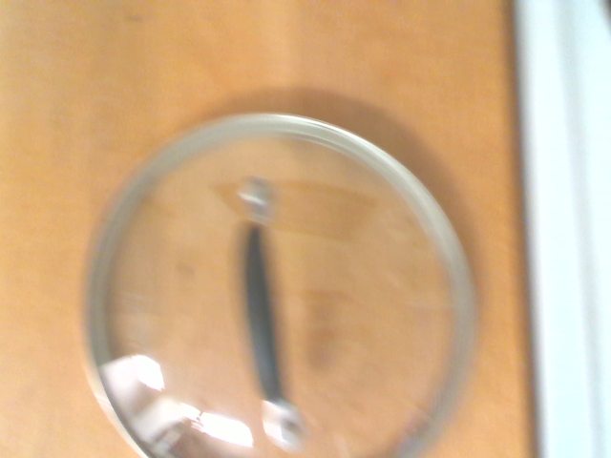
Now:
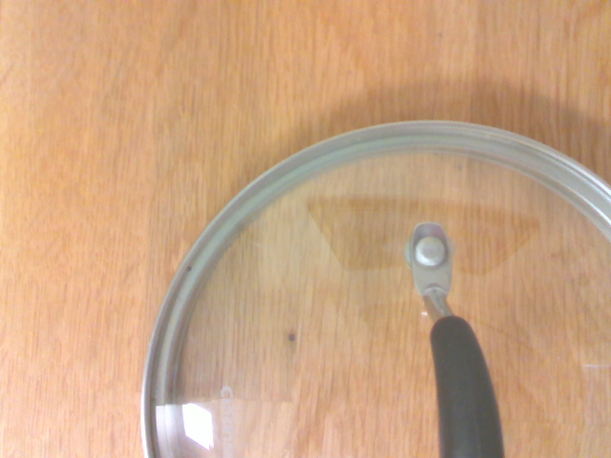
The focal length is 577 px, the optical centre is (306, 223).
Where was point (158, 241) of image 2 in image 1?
[89, 207]
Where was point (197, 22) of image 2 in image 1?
[109, 61]
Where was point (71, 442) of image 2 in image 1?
[36, 348]
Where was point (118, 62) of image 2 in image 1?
[58, 90]
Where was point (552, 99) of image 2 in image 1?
[346, 97]
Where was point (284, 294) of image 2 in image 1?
[177, 237]
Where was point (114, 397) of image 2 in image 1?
[64, 315]
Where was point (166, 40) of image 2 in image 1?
[89, 74]
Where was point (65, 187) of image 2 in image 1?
[26, 175]
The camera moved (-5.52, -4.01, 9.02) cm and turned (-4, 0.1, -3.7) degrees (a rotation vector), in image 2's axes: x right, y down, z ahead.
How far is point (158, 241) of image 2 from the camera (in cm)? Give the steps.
In image 1: (89, 207)
Lens distortion: small
Corrected for the turn = (89, 207) rotated by (4, -0.1, 3.7) degrees = (90, 152)
Disparity in y = 152 − 241 = -89 px
Pixels from centre = 152 − 223 = -71 px
Depth = (focal length × move down − pixels from centre × move ahead) / disparity = (577 × (-4.01) − (-71) × 9.02) / (-89) = (-2313.77 − (-640.42)) / (-89) = -1673.35 / (-89) = 18.8 cm
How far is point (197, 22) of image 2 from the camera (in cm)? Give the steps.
In image 1: (109, 61)
Lens distortion: small
Corrected for the turn = (109, 61) rotated by (4, -0.1, 3.7) degrees = (116, 4)
Disparity in x = 116 − 197 = -81 px
Pixels from centre = 116 − 306 = -190 px
Depth = (focal length × move right − pixels from centre × move ahead) / disparity = (577 × (-5.52) − (-190) × 9.02) / (-81) = (-3185.04 − (-1713.8)) / (-81) = -1471.24 / (-81) = 18.2 cm
